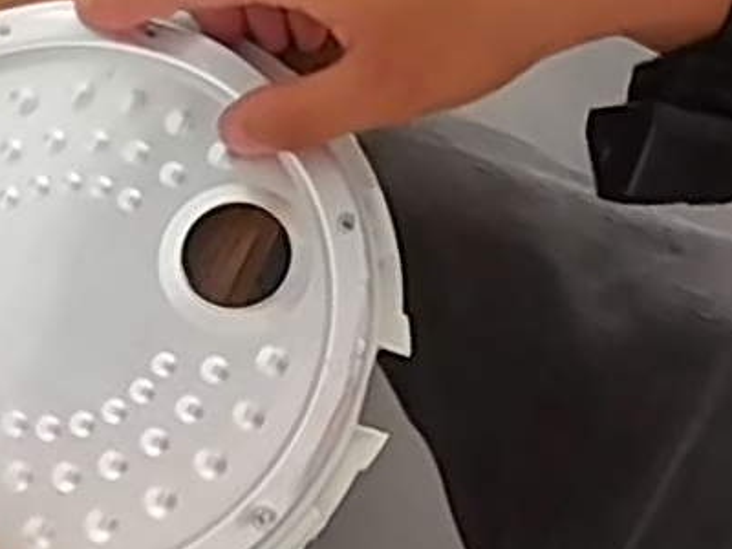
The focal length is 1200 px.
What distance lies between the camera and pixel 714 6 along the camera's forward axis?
0.327 metres

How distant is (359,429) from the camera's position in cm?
36.7

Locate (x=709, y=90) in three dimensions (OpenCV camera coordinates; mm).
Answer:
(102, -55, 352)

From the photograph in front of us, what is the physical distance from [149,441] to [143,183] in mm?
79

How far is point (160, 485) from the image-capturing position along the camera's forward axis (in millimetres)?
356

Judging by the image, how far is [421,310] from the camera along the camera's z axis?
57.7 centimetres

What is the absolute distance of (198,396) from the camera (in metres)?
0.362

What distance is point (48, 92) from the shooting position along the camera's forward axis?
383 mm

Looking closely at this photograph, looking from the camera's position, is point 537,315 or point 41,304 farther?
point 537,315

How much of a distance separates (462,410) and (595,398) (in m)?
0.064

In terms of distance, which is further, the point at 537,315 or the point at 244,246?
the point at 537,315

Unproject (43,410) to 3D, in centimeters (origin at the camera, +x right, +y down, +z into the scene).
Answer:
(-9.4, 3.9, 35.9)

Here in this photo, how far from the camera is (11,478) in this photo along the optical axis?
1.169ft

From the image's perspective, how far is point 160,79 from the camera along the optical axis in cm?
38.1

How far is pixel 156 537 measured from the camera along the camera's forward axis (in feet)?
1.156

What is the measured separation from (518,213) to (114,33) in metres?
0.249

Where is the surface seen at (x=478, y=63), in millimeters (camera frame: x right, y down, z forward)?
(32, -59, 332)

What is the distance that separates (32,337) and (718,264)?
31.2 centimetres

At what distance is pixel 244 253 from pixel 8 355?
0.248 ft

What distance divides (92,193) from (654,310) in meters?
0.271
